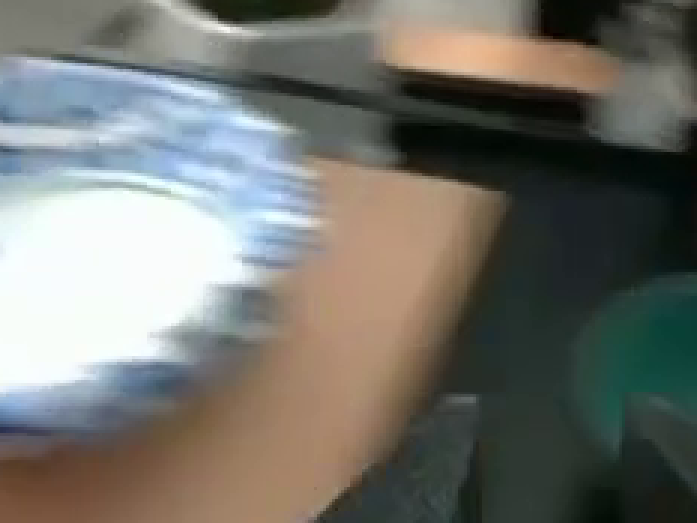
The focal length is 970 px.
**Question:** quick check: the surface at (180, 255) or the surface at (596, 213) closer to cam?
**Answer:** The surface at (180, 255), it seems.

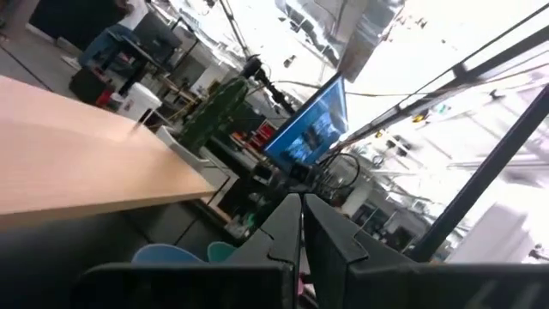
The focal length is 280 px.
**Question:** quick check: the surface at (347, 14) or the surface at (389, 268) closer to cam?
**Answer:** The surface at (389, 268), it seems.

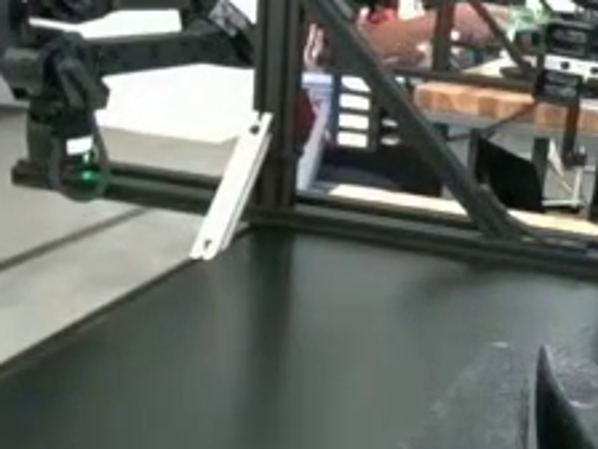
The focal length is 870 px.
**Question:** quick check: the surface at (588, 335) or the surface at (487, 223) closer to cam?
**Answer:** The surface at (588, 335), it seems.

